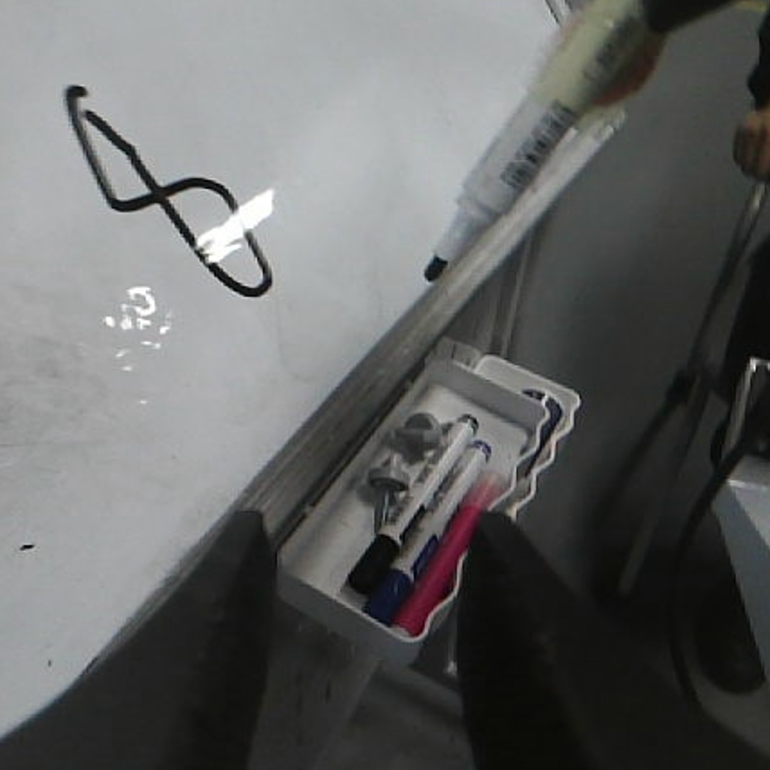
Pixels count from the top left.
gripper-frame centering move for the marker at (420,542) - 31 millimetres right, 215 millimetres down.
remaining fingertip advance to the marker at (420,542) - 321 millimetres.
